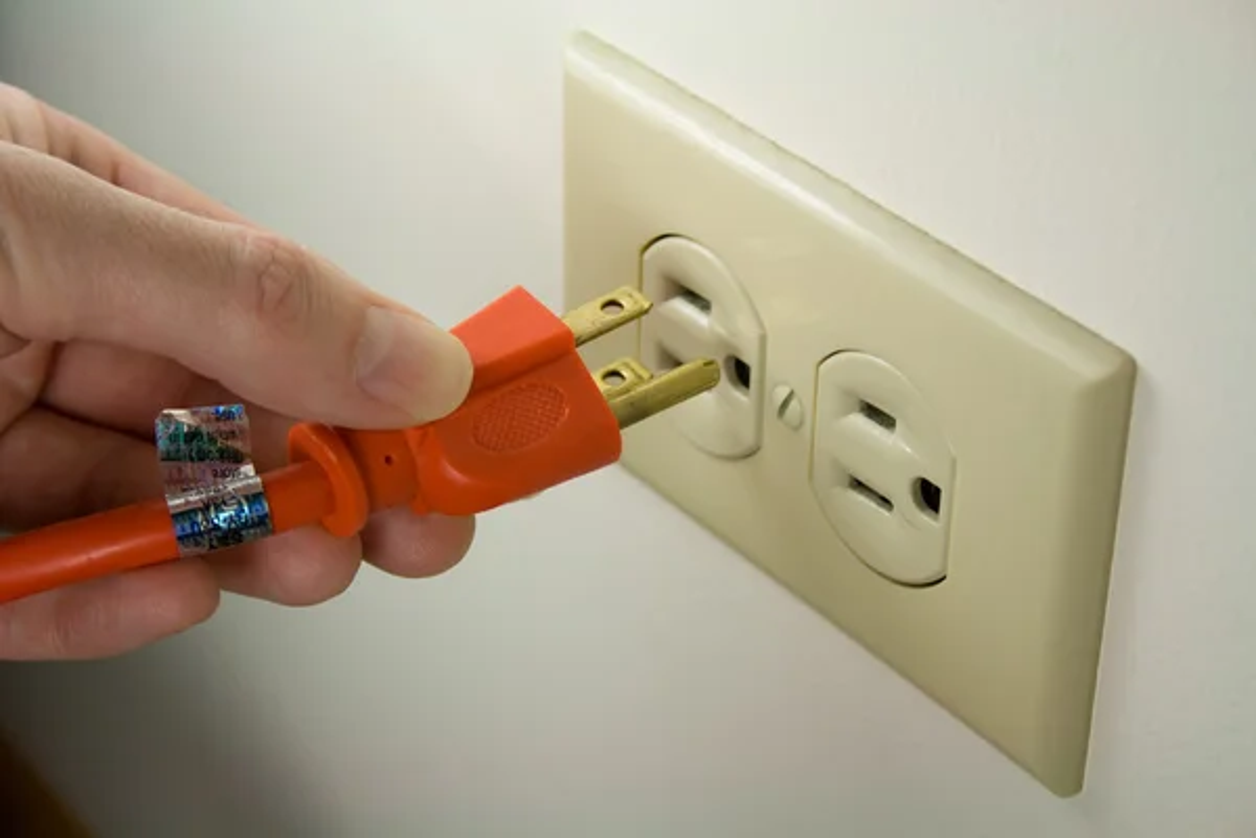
Please check if the glittery reflective tape band's width goes beyond 2.6 centimetres.
no
Using depth, how far is the beige outlet cover plate located at (905, 319) from the glittery reflective tape band located at (210, 478)? Round it. Write numbers in words.
ten centimetres
Before I go further, how long is the glittery reflective tape band? Round it. Write numbers in words.
two centimetres
How much does the beige outlet cover plate measure along its longest side? Round it. Write numbers in words.
twelve centimetres
